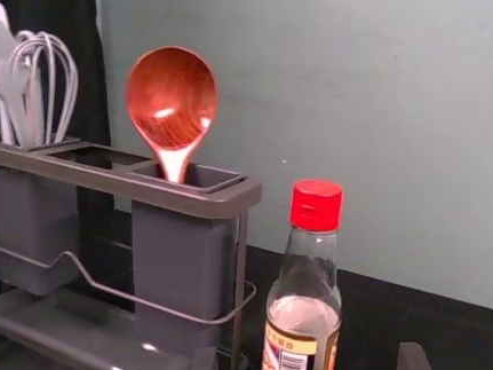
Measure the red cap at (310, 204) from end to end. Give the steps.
True span: about 2.7 cm
Edges: (292, 202), (340, 208)
Apparent span = sqrt((340 - 292)^2 + (208 - 202)^2) = 48 px
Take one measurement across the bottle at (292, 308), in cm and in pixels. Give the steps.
True span: about 4.5 cm
Edges: (266, 306), (340, 312)
Apparent span = sqrt((340 - 266)^2 + (312 - 306)^2) = 74 px
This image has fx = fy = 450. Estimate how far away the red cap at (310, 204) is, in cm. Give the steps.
Depth = focal length * true span / apparent span = 450 * 2.7 / 48 = 25.3 cm
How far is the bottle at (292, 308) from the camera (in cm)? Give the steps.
Depth = focal length * true span / apparent span = 450 * 4.5 / 74 = 27.4 cm
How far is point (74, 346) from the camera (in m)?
0.35
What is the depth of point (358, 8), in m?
0.75
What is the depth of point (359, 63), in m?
0.77
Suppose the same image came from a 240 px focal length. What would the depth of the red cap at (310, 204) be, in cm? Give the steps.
Depth = focal length * true span / apparent span = 240 * 2.7 / 48 = 13.5 cm
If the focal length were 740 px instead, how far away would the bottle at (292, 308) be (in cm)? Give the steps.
Depth = focal length * true span / apparent span = 740 * 4.5 / 74 = 45.0 cm
